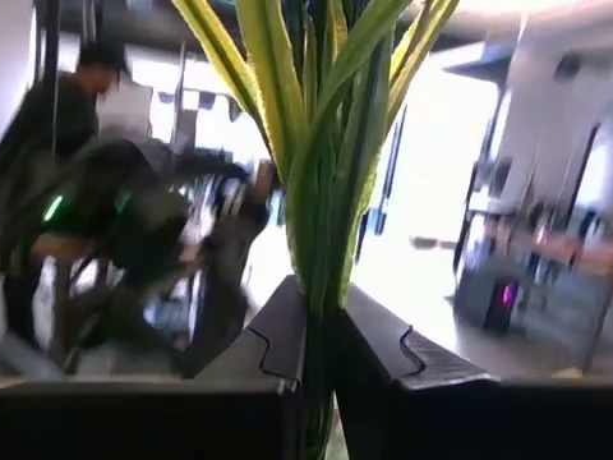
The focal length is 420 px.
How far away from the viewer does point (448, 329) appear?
3.63 metres

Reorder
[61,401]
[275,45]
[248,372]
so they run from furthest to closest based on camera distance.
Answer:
[275,45] → [248,372] → [61,401]

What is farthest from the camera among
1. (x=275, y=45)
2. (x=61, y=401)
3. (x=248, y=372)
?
(x=275, y=45)

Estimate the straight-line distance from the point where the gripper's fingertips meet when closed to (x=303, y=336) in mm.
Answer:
37

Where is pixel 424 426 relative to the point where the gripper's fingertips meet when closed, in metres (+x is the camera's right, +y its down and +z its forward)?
(0.010, 0.006, -0.059)

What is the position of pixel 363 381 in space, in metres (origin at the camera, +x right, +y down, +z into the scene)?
(0.010, 0.026, 0.073)

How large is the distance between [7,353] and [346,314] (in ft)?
2.14

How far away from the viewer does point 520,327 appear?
149.22 inches

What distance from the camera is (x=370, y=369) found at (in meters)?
0.07

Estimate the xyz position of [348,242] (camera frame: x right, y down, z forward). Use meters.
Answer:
(0.010, 0.003, 0.099)

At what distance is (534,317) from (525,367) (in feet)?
2.37

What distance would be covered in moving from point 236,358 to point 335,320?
2.8 centimetres

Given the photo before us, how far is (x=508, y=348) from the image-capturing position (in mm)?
3432

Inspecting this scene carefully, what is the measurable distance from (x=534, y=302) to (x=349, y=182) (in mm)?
4186

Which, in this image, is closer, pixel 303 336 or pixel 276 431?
pixel 276 431

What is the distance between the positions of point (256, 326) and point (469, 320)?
4.09 meters

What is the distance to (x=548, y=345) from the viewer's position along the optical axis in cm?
359.2

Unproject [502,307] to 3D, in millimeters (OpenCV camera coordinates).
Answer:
(1672, 661, 3645)

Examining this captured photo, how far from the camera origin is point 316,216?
0.10 meters

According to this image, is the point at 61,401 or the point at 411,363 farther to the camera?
the point at 411,363

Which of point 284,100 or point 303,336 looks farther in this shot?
point 284,100

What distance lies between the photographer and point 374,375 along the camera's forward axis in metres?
0.07

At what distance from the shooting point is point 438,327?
3630 mm

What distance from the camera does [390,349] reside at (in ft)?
0.22

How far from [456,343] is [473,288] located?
25.56 inches
